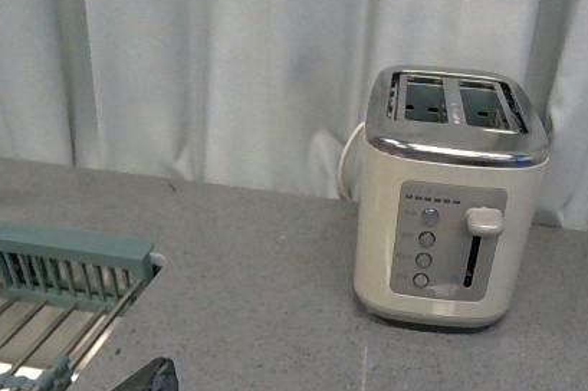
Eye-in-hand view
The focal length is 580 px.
**Tell me the width of the toaster at <457, 143> in the real world. (in mm) No need to be exact. Leave out the unit.**
140

**From the camera, how far is the toaster at <457, 143> (mm)? No need to be exact. Leave out the unit.**
442

